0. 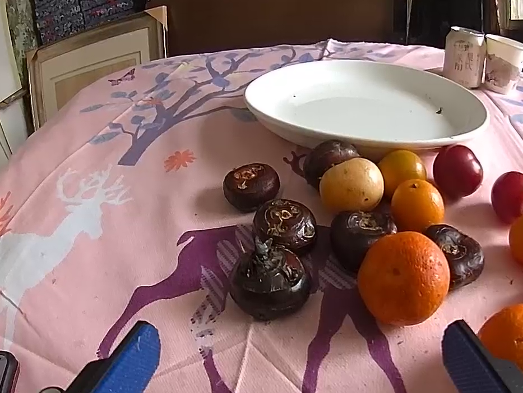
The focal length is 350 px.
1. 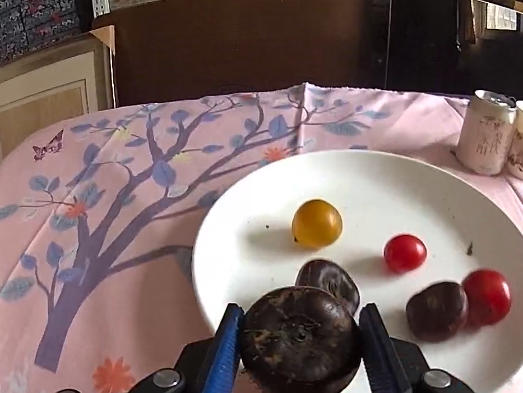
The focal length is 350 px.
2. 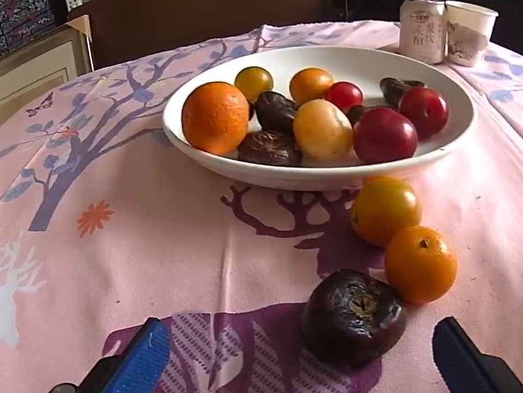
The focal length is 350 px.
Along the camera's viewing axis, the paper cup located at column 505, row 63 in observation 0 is 40.3 cm out.
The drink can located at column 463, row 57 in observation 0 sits 42.1 cm from the camera.
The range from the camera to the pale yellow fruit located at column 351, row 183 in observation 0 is 21.1 cm.
